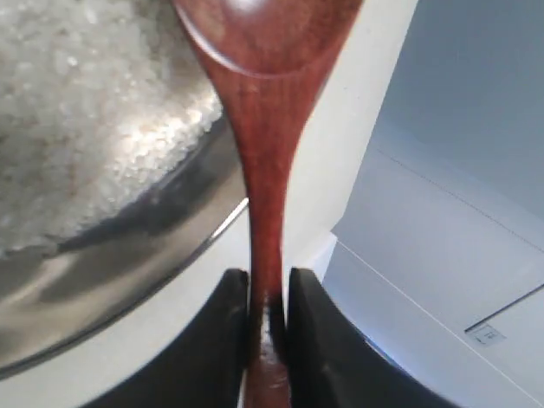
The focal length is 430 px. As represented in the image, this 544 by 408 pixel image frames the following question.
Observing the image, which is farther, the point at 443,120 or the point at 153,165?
the point at 443,120

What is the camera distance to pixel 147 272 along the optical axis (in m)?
0.129

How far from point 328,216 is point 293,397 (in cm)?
48.5

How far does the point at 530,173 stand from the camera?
2.348ft

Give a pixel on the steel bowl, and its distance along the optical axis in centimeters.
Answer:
[126, 255], 12.9 centimeters

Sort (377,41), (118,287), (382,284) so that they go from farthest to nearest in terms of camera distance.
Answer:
(382,284) → (377,41) → (118,287)

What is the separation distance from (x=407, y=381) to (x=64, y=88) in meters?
0.089

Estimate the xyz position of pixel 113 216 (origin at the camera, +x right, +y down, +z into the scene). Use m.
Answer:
(-0.049, 0.004, 0.131)

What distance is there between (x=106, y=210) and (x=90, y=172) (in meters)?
0.018

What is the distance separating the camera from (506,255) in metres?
0.884

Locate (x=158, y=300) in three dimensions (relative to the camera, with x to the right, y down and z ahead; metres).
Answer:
(-0.080, 0.067, 0.305)

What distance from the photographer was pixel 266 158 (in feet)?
0.304

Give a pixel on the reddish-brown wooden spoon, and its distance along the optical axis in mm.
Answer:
(265,126), 90 mm

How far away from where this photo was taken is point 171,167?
13.7 centimetres

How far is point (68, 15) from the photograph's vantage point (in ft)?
0.277

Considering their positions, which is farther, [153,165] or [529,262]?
[529,262]

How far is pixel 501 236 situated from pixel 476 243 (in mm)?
74

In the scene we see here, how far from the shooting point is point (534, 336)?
1.025m

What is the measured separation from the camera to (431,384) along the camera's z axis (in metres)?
1.683
